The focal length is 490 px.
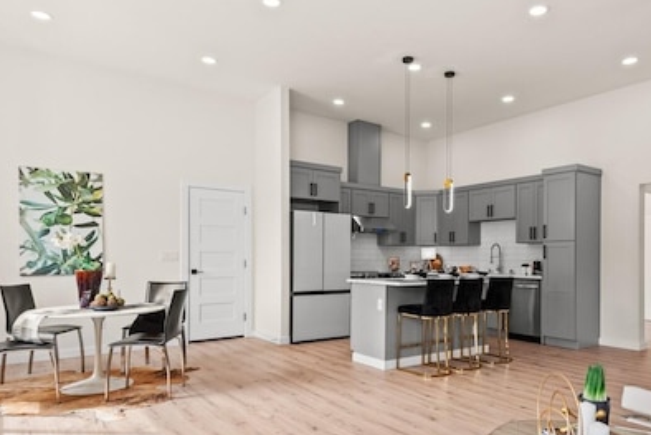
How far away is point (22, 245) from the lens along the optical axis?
18.6 ft

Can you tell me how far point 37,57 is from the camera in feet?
19.4

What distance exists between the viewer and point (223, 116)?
707 cm

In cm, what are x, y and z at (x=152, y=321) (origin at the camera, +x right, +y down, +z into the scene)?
(-166, 103, 491)

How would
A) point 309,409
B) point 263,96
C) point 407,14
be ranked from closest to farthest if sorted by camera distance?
1. point 309,409
2. point 407,14
3. point 263,96

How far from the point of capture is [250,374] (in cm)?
483

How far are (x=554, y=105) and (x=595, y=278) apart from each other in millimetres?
2552

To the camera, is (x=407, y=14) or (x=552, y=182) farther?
(x=552, y=182)

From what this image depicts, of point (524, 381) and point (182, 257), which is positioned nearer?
point (524, 381)

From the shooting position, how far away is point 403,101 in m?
6.99

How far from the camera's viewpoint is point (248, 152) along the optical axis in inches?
283

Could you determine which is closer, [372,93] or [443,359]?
[443,359]

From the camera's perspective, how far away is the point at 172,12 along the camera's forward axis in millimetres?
4800

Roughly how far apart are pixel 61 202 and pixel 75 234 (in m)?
0.37

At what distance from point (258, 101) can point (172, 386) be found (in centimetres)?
423

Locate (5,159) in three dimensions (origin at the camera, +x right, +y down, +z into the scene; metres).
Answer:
(-3.37, -0.58, 5.68)

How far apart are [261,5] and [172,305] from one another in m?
2.75

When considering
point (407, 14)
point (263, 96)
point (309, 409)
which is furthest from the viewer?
point (263, 96)

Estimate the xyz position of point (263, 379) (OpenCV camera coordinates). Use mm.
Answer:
(-576, 1551, 4624)

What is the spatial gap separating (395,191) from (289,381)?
4.34 meters

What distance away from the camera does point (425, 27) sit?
480 cm

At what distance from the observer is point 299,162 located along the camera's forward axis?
7034 millimetres

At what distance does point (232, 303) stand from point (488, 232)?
4118 millimetres
